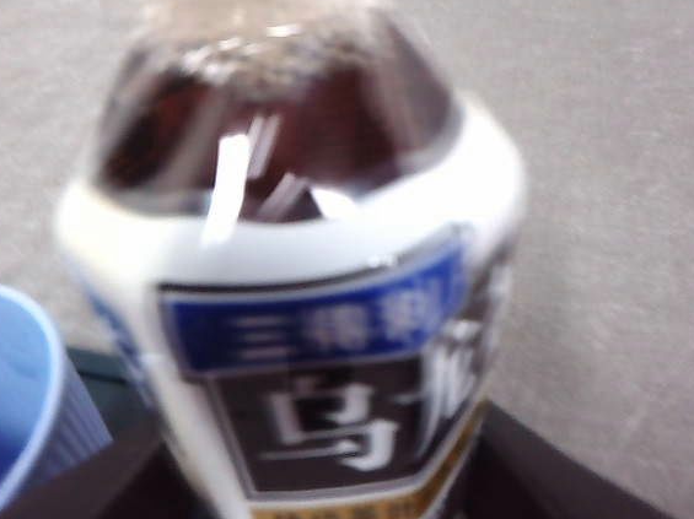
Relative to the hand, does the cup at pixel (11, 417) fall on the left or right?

left

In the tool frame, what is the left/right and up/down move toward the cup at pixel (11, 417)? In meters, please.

left by 0.101; down by 0.038

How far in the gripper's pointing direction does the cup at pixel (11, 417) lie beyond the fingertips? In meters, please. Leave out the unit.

0.043

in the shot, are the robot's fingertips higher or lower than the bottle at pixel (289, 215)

lower

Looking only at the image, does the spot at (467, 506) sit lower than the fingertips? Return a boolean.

true

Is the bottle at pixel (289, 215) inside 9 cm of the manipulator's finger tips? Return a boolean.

true

